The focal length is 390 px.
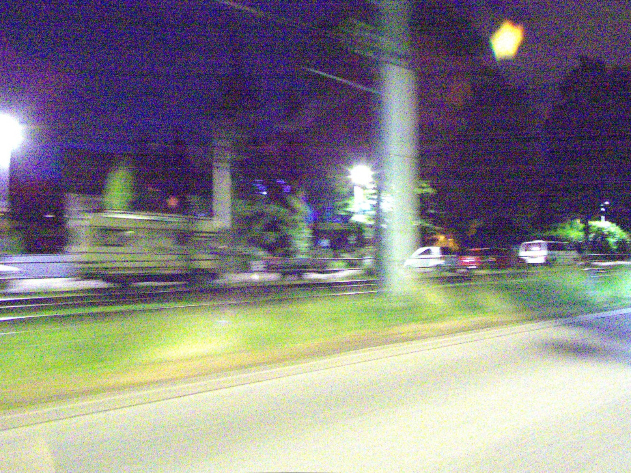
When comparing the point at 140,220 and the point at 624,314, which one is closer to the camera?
the point at 624,314

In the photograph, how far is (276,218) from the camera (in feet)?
86.8

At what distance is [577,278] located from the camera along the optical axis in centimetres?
990

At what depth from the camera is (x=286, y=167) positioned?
85.8 feet

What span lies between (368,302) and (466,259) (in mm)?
17057

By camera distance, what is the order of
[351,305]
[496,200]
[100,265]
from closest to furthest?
[351,305], [100,265], [496,200]

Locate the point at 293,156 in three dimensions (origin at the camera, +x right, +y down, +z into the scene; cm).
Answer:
(-150, -510, 2564)

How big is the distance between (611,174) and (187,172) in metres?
31.6

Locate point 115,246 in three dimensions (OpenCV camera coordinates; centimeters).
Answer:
(-670, 33, 1265)

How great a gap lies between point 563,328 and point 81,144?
1228 inches

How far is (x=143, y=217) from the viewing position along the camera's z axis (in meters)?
13.2

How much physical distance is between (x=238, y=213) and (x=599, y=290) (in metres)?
16.1

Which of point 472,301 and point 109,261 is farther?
point 109,261

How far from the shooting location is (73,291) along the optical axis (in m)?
10.2

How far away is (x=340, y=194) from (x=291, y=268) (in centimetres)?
1715

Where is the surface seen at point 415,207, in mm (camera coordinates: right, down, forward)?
(7310, -2078, 29079)

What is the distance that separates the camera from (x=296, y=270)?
16728 mm

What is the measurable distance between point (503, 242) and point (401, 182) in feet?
114

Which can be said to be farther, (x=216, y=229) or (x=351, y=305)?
(x=216, y=229)

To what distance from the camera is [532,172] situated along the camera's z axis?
36154mm

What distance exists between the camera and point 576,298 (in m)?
9.07

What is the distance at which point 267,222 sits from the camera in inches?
1078

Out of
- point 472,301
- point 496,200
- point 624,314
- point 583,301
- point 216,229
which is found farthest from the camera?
point 496,200
